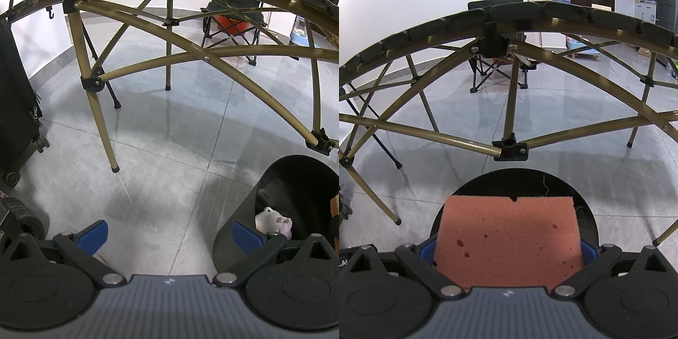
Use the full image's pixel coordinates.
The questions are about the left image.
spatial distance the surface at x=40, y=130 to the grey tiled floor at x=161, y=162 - 52.7 centimetres
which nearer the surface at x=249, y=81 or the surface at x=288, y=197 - the surface at x=249, y=81
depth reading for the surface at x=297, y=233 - 36.9 centimetres
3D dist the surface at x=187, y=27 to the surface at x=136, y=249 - 158.6 centimetres
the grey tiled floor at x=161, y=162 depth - 58.1 centimetres
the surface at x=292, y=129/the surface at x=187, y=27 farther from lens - the surface at x=187, y=27
